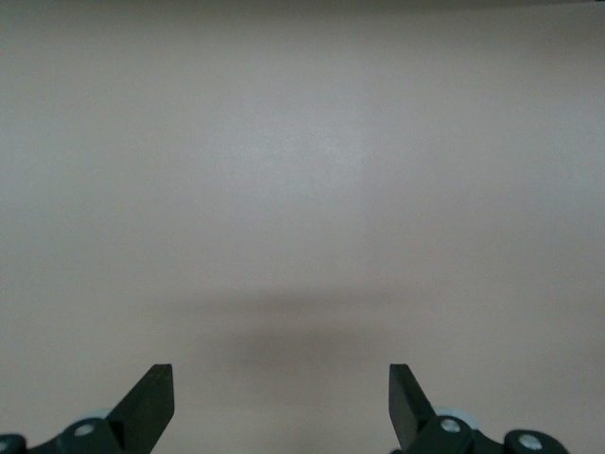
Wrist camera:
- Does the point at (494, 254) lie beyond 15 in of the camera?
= Yes.
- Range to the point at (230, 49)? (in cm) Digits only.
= 58.0
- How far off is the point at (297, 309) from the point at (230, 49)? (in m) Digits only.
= 0.433
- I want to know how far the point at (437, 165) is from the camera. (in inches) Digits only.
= 23.5
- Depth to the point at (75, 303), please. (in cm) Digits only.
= 60.2
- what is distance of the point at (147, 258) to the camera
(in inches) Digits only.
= 23.6
